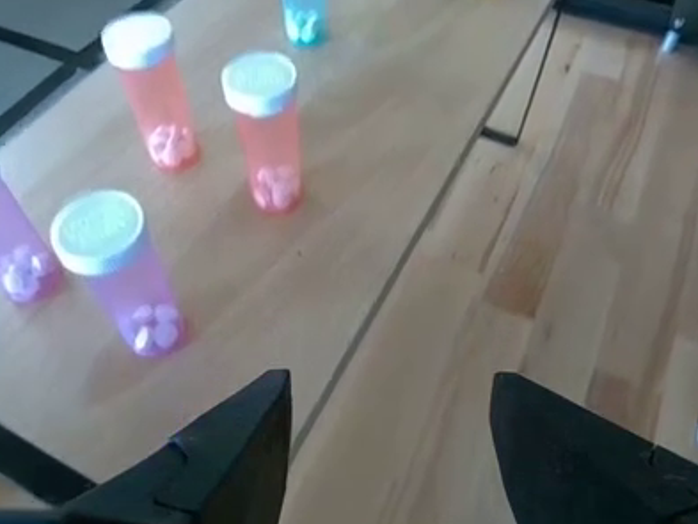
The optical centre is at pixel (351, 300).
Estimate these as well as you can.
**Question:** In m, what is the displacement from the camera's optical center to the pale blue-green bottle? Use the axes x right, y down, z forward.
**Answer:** (-0.024, -0.155, 0.298)

